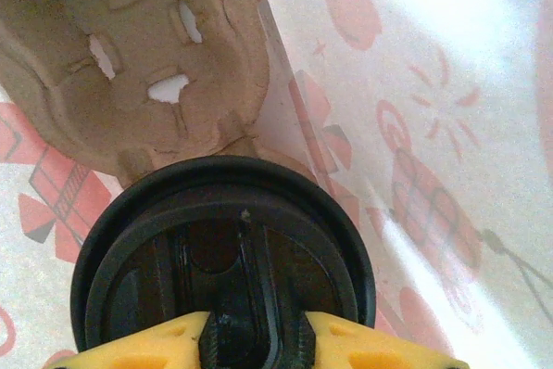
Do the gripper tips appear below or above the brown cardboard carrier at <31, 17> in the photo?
The gripper tips appear below the brown cardboard carrier at <31, 17> in the photo.

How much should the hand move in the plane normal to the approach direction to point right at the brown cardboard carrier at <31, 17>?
The gripper should go 3.5 in to the left and 2.9 in up.

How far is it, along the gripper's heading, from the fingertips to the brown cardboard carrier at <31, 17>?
3.6 in from the fingertips.

